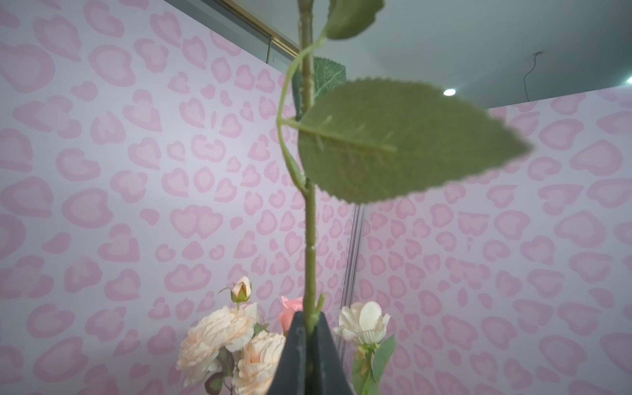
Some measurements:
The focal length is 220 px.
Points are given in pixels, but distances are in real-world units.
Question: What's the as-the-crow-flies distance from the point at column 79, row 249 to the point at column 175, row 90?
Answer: 14.0 inches

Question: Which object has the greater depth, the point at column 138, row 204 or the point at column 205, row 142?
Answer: the point at column 205, row 142

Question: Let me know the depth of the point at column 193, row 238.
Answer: 21.4 inches

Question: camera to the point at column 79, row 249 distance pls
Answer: 16.4 inches

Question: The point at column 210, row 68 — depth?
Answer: 21.5 inches

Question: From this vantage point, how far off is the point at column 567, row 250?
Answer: 20.0 inches

